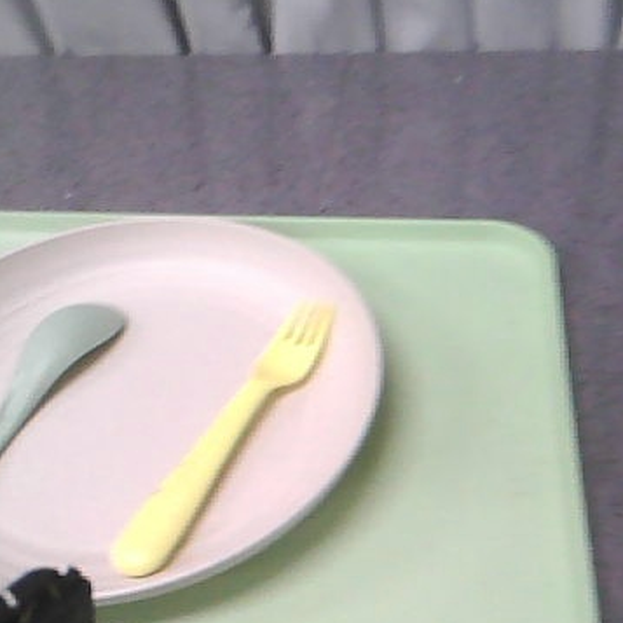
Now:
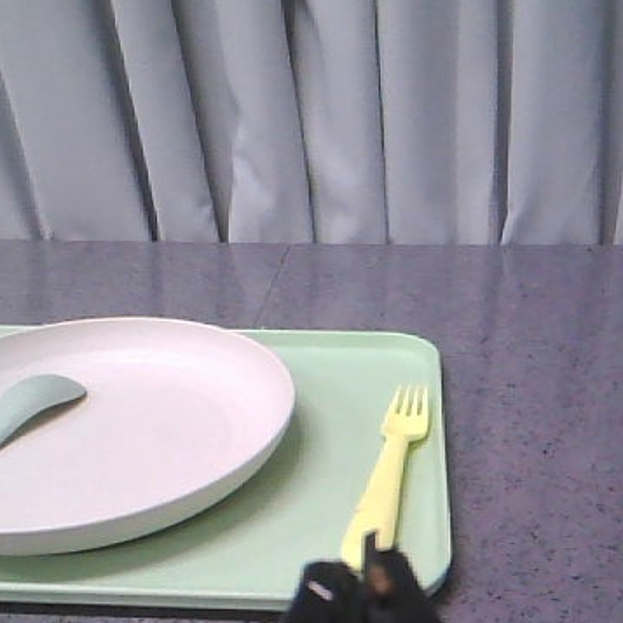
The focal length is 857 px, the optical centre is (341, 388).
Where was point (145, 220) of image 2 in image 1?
[172, 24]
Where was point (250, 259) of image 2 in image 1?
[304, 81]
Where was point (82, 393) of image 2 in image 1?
[123, 324]
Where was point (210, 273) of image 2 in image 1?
[259, 107]
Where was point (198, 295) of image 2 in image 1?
[247, 146]
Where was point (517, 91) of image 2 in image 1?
out of view
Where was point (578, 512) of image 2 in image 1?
out of view
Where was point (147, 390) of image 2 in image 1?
[199, 316]
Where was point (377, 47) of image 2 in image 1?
out of view
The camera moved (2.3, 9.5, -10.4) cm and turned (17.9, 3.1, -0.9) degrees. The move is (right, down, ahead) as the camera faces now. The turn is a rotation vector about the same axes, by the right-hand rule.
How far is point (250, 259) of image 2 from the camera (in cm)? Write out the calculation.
In image 1: (304, 81)
Lens distortion: small
Without the rotation = (304, 81) rotated by (-17.9, -3.1, 0.9) degrees = (263, 360)
Shift in y = 360 - 259 = 101 px
Pixels from centre = 360 - 388 = -28 px
Depth = (focal length · move down - pixels from centre · move ahead) / shift = (857 · 9.5 - (-28) · (-10.4)) / 101 = (8141.5 - 291.2) / 101 = 7850.3 / 101 = 77.7 cm
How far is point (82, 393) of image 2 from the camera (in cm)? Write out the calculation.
In image 1: (123, 324)
Lens distortion: small
Without the rotation = (123, 324) rotated by (-17.9, -3.1, 0.9) degrees = (65, 593)
Shift in y = 593 - 393 = 200 px
Pixels from centre = 593 - 388 = 205 px
Depth = (focal length · move down - pixels from centre · move ahead) / shift = (857 · 9.5 - 205 · (-10.4)) / 200 = (8141.5 - (-2132)) / 200 = 10273.5 / 200 = 51.4 cm
